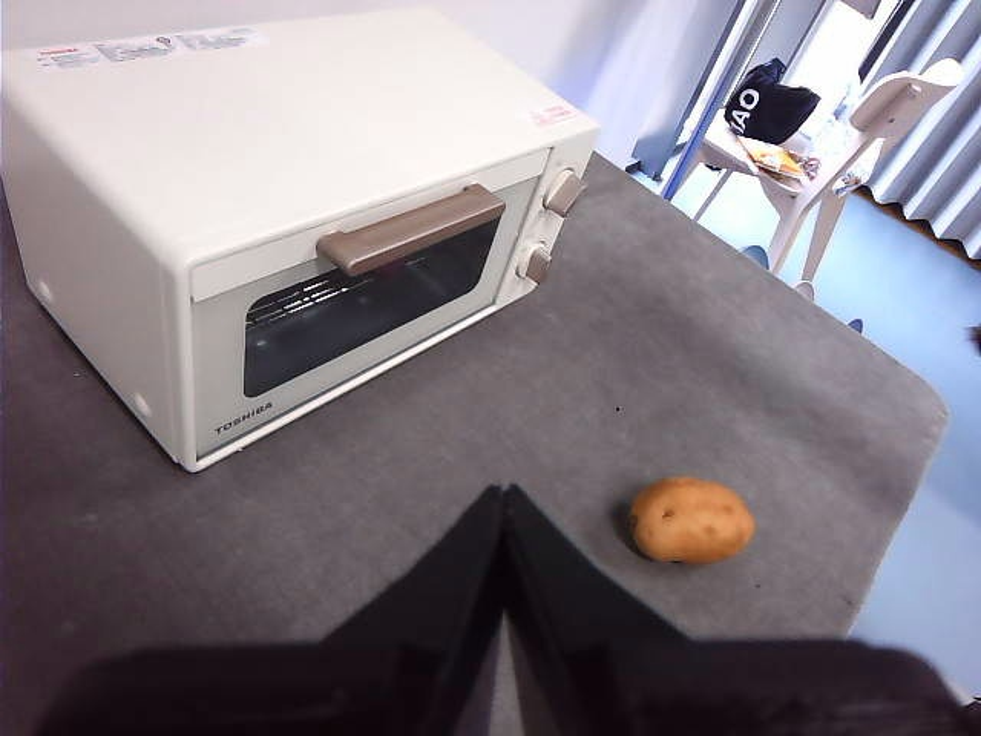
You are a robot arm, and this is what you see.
I want to know the distance between the gripper fingertips and the cream-white oven @ (264, 210).
Answer: 297 millimetres
The bar handle @ (362, 249) left of the gripper?
Answer: yes
Which way is the potato @ (685, 520) from the fingertips, left or right, and how far?
Answer: right: 132 millimetres
How far must the end effector move forward until its tips are level with the potato @ (685, 520)?
Answer: 328 millimetres
